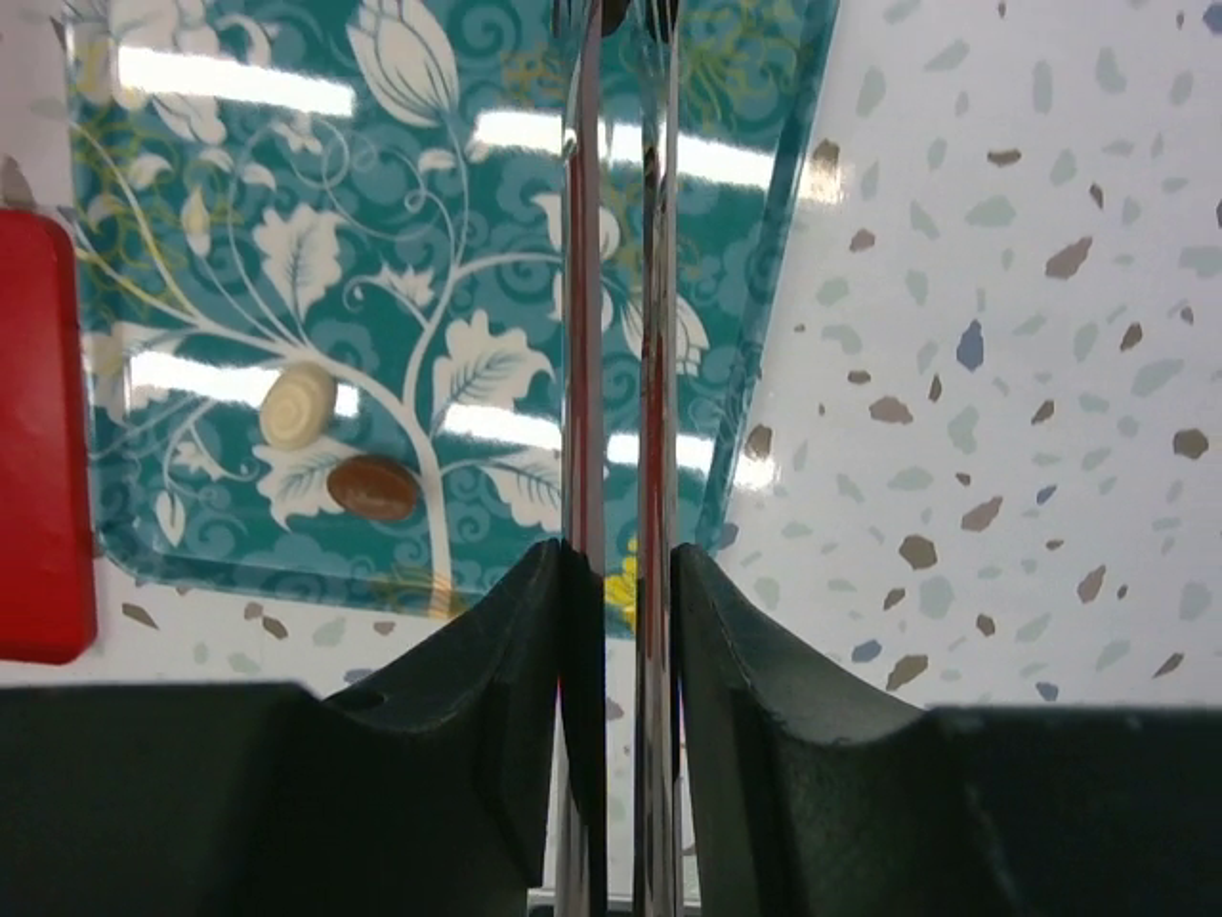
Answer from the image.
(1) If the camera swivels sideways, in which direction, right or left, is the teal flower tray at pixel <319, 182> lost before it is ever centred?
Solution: right
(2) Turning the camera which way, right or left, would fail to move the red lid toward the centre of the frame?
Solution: right
